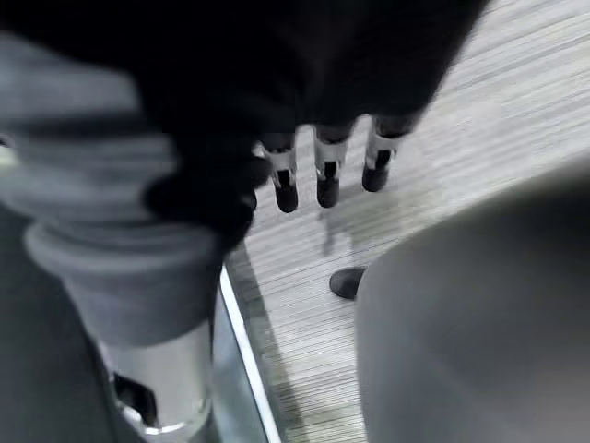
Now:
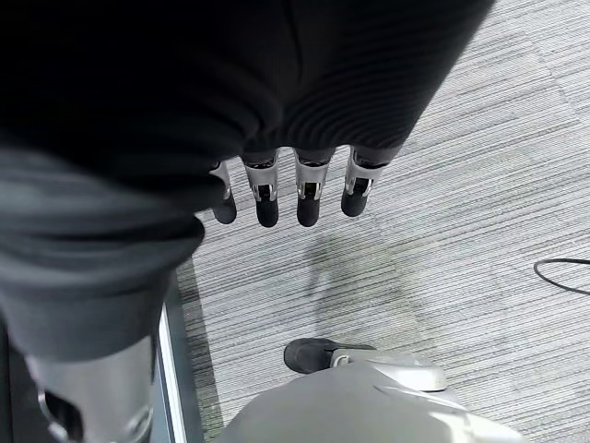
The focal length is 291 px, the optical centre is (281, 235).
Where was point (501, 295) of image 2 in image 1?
hidden
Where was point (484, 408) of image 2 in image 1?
hidden
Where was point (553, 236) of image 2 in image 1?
out of view
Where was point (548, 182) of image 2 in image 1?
out of view
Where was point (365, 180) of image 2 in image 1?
moved
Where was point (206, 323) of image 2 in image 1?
[253, 258]
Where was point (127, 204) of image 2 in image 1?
on the gripper
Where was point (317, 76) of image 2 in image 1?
on the gripper
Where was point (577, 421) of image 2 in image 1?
out of view
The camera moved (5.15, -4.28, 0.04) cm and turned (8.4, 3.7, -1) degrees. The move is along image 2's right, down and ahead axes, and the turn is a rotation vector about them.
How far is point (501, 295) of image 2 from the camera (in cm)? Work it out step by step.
In image 1: hidden, so can't triangulate
Estimated depth ≈ 53.6 cm
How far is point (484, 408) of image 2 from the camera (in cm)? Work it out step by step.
In image 1: hidden, so can't triangulate
Estimated depth ≈ 51.3 cm
